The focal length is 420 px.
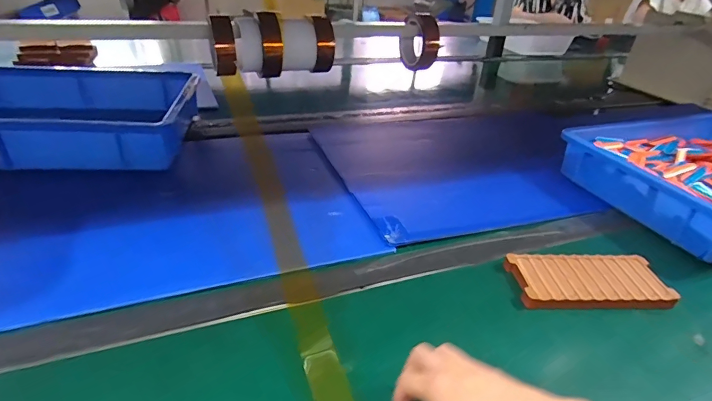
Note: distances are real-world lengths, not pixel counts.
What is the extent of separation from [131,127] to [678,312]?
2.349ft

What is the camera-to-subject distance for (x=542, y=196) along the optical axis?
0.652 meters

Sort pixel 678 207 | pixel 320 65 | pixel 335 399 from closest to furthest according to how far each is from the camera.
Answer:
pixel 335 399, pixel 678 207, pixel 320 65

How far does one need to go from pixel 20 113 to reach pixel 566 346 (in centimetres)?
99.5

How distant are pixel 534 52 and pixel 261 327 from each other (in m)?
1.644

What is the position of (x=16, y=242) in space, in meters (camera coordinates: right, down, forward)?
(-0.385, 0.049, 0.481)

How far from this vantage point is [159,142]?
615mm

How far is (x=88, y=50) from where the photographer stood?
3.647 feet

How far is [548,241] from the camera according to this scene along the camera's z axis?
547 millimetres

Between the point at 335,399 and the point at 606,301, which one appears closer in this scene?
the point at 335,399

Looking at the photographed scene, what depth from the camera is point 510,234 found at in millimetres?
565

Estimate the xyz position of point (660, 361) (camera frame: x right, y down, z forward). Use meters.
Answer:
(0.306, 0.162, 0.415)

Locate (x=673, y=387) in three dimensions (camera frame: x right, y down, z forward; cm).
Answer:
(30.9, 18.3, 40.2)

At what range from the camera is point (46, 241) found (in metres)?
0.490

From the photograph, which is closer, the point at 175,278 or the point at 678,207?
the point at 175,278

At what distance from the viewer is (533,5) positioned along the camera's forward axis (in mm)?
2246

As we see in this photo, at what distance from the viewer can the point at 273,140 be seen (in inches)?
30.87

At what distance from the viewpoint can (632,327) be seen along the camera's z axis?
1.427ft

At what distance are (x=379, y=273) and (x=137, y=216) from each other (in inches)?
12.62

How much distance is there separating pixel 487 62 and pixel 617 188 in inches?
39.09

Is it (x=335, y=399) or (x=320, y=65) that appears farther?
(x=320, y=65)

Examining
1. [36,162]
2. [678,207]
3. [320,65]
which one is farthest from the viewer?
[320,65]

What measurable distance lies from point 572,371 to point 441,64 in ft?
4.357
